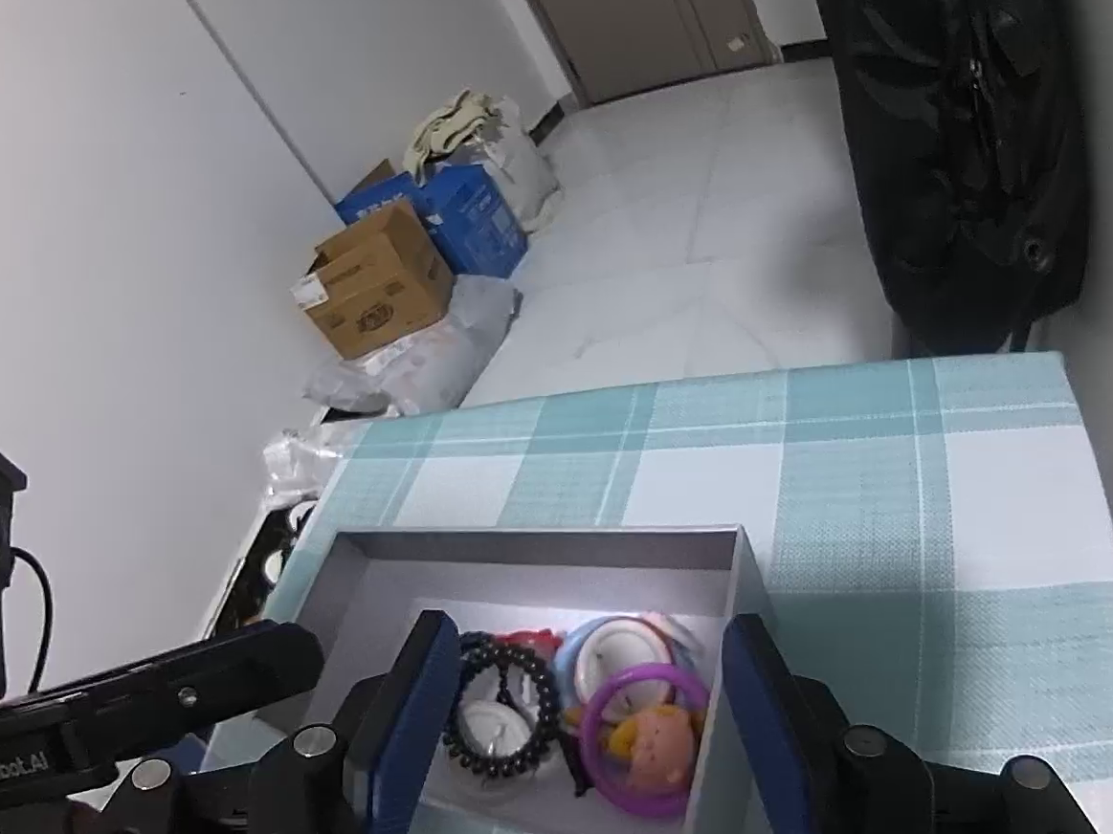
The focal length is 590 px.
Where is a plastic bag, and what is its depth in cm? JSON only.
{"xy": [427, 370], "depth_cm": 106.3}
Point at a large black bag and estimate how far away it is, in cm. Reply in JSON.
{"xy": [938, 59], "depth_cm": 22.2}
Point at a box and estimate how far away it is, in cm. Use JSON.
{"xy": [379, 279], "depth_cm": 104.3}
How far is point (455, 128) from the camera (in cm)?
120.9
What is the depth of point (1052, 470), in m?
0.186
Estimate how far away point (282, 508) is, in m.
1.065
